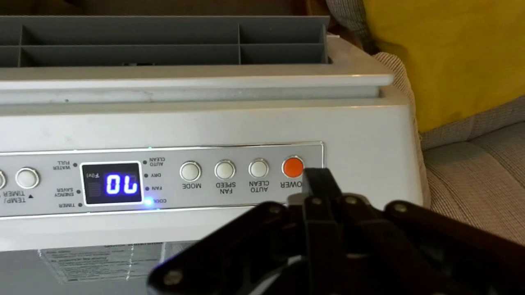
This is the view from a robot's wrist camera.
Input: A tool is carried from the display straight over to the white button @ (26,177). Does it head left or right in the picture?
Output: left
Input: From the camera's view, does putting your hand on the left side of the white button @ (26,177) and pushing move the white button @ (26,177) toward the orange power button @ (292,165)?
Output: yes
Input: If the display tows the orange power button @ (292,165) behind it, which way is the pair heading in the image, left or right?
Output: left
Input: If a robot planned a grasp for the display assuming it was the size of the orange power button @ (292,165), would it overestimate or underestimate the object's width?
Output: underestimate
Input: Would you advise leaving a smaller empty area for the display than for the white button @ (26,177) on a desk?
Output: no
